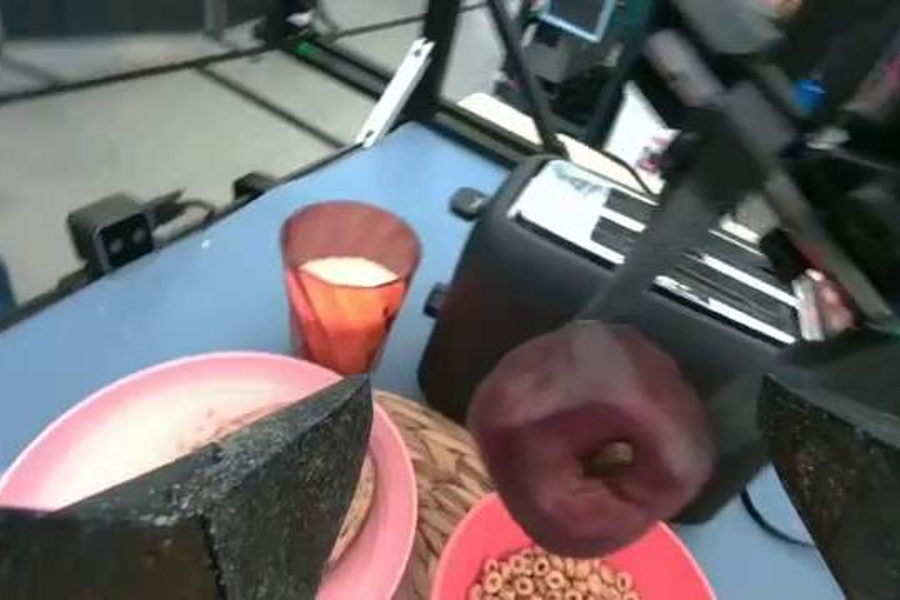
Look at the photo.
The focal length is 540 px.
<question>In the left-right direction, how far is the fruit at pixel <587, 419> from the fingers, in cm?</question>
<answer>right: 0.8</answer>
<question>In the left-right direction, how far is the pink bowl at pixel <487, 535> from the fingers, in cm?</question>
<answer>left: 2.4</answer>
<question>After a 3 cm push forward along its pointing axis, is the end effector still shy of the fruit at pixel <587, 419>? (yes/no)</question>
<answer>No.</answer>
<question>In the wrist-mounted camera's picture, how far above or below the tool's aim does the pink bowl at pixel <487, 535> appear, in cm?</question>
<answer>down: 16.9</answer>
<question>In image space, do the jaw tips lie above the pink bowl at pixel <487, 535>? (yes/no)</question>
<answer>Yes.</answer>
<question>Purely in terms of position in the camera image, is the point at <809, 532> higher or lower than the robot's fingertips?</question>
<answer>Lower.</answer>
